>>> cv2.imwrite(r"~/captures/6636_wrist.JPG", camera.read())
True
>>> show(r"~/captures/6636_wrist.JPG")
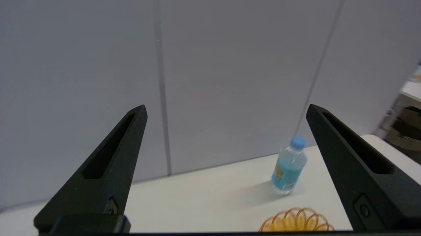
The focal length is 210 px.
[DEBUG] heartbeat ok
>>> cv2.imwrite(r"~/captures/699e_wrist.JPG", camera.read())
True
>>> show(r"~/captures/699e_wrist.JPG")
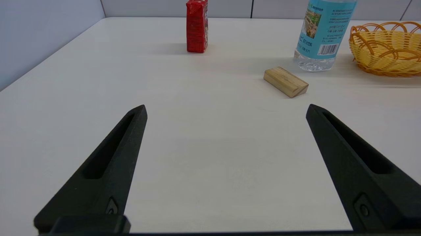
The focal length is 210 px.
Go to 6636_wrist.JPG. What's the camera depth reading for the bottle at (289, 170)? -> 511 mm.
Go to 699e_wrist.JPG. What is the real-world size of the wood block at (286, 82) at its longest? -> I'd put the wood block at (286, 82) at 66 mm.
